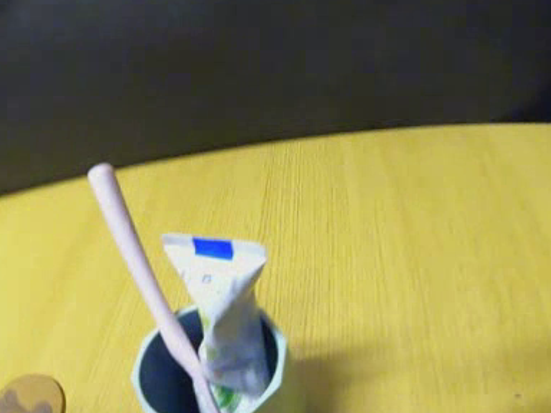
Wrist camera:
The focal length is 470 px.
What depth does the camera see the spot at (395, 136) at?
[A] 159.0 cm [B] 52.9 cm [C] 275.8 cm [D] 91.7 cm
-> B
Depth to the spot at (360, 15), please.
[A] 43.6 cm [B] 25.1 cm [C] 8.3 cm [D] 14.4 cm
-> A
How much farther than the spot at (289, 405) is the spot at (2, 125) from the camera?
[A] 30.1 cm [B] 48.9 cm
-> A
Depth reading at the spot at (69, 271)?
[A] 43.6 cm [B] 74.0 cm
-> A
